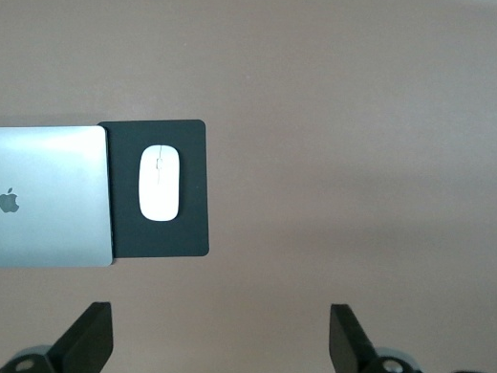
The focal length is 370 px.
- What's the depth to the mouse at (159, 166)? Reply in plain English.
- It's 54.5 centimetres away.
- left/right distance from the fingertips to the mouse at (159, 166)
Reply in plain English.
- Roughly 11.5 centimetres left for the mouse at (159, 166).
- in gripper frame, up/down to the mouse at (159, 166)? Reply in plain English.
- 5.2 centimetres up in the tool frame.
